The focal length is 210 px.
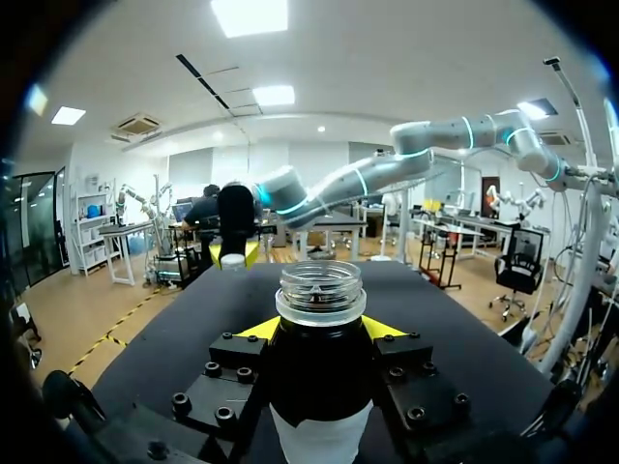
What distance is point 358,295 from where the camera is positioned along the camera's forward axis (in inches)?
3.83

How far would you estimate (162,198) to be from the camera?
2.285 meters

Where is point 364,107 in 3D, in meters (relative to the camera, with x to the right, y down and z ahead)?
(0.745, -2.012, 2.633)

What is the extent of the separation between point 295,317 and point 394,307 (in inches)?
14.59

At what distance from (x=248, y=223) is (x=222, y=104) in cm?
286.5

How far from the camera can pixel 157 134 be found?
2.583 metres

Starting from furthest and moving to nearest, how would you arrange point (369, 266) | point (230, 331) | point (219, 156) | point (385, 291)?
point (219, 156)
point (369, 266)
point (385, 291)
point (230, 331)

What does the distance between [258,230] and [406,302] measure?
1.151ft

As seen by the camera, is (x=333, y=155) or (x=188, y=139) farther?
(x=333, y=155)

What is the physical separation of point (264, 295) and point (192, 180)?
15.115 ft

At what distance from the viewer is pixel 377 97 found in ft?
7.365

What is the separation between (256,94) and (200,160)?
253.6 cm

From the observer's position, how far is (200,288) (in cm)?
46.4

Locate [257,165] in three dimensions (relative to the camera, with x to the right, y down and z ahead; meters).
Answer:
(-1.201, -1.507, 3.955)

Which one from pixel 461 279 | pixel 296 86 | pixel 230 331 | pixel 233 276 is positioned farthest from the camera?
pixel 461 279

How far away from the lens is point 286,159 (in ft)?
13.061

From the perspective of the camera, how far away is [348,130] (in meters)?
3.387

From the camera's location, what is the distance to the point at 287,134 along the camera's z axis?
11.874ft

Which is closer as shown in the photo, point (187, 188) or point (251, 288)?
point (251, 288)

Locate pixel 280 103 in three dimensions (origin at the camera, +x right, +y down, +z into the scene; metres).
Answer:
(-0.522, -1.968, 2.502)

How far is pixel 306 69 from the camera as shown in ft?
5.471

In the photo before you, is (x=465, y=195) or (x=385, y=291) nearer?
(x=385, y=291)

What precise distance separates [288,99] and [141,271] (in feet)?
10.926
